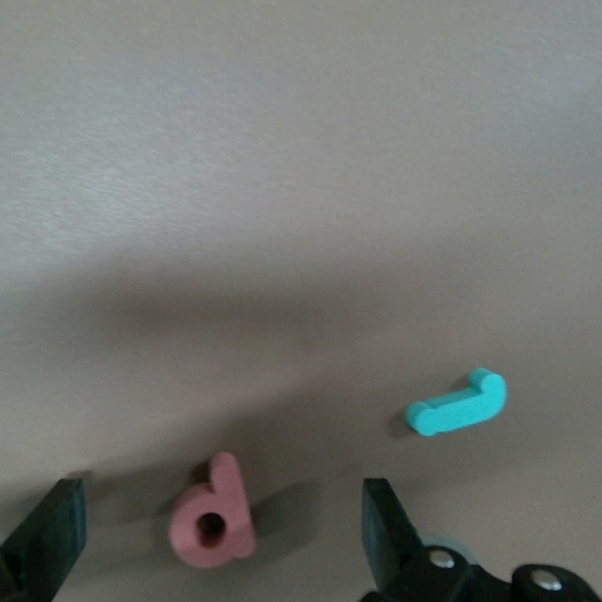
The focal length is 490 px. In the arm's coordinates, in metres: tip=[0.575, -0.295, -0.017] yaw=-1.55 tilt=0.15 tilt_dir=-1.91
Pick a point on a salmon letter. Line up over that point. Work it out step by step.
Salmon letter: pixel (212, 523)
Where the gripper would land: (224, 490)
Gap right in the image ~ -0.004 m
Gap up in the image ~ -0.009 m
Image right, in the arm's axes = (cos(yaw), sin(yaw)) = (cos(-1.55), sin(-1.55)) = (0.021, -1.000)
Image up, in the arm's axes = (-sin(yaw), cos(yaw)) = (1.000, 0.021)
Move = gap right * image right + gap up * image up = -0.004 * (0.021, -1.000) + (-0.009) * (1.000, 0.021) = (-0.009, 0.004) m
New position = tip + move = (0.575, -0.295) + (-0.009, 0.004) = (0.566, -0.291) m
Length of the move = sqrt((-0.009)**2 + 0.004**2) = 0.010 m
Lined up already (within 0.02 m)? 0.010 < 0.02, so yes
